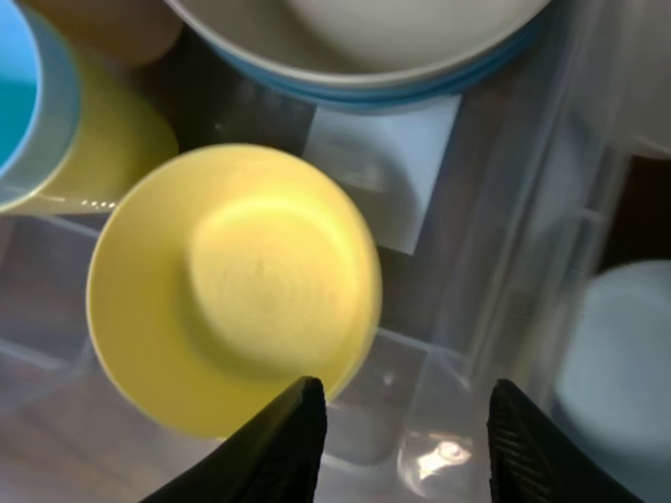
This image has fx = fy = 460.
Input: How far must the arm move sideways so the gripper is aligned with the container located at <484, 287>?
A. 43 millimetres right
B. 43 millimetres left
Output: A
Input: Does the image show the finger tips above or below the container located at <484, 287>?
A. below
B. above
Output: A
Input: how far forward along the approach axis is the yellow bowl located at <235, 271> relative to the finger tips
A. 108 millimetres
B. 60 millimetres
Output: A
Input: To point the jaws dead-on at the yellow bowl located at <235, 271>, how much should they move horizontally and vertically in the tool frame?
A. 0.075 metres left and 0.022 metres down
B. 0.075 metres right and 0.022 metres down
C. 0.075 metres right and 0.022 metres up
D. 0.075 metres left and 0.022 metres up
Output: A
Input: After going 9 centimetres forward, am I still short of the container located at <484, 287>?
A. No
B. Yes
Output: B
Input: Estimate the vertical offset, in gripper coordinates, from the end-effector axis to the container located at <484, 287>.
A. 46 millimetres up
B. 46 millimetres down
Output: B
